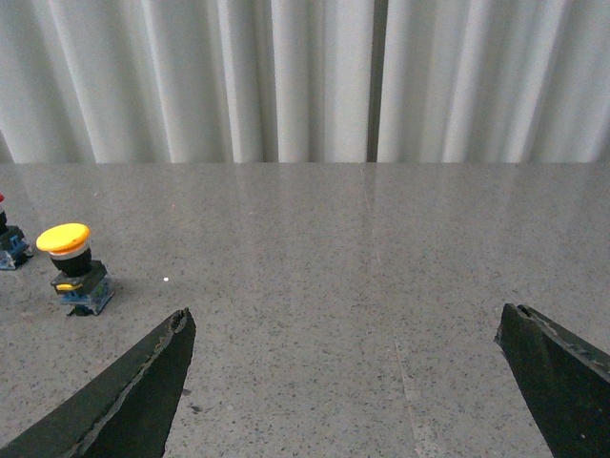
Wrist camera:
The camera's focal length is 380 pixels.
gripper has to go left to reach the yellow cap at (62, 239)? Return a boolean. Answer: true
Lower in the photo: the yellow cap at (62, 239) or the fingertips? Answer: the fingertips
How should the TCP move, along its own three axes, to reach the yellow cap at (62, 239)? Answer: 7.9 inches to the left, 3.3 inches down and 7.1 inches forward
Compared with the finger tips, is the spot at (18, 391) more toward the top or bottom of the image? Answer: bottom
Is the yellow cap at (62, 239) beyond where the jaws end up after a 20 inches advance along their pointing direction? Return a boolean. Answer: false
